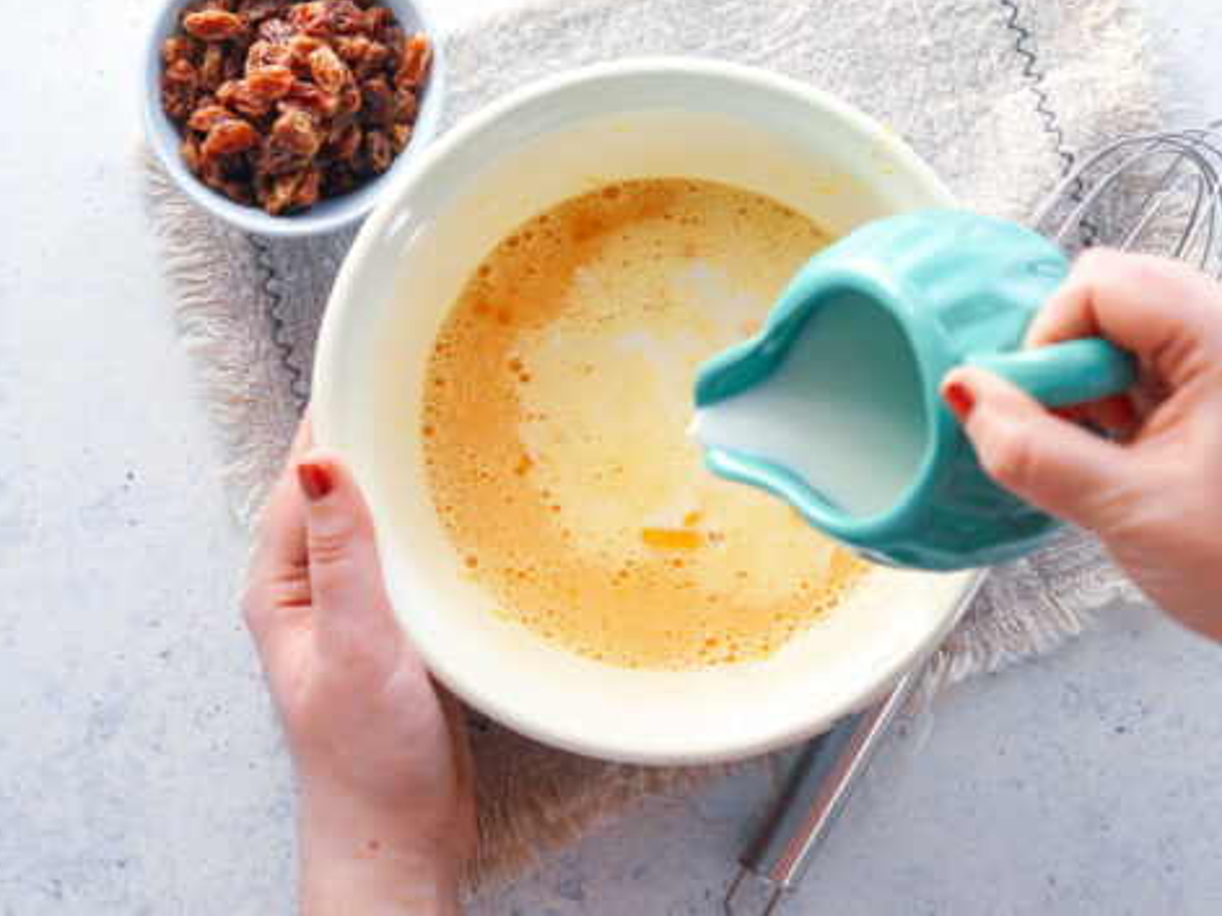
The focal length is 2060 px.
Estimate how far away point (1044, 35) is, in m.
0.750
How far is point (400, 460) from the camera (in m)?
0.667
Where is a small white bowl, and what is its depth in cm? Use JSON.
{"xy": [439, 268], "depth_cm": 66.7}
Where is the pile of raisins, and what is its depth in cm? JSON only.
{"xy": [291, 86], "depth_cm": 68.6}
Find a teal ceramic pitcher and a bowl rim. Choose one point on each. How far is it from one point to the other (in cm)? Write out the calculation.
Teal ceramic pitcher: at (886, 377), depth ≈ 57.1 cm
Bowl rim: at (419, 624), depth ≈ 63.6 cm
Difference in the image plane ≈ 15.7 cm
Depth difference = 63.6 − 57.1 = 6.5 cm
Straight-line distance = √(difference in the image plane² + depth difference²) = √(15.7² + 6.5²) = 17.0 cm
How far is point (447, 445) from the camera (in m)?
0.681
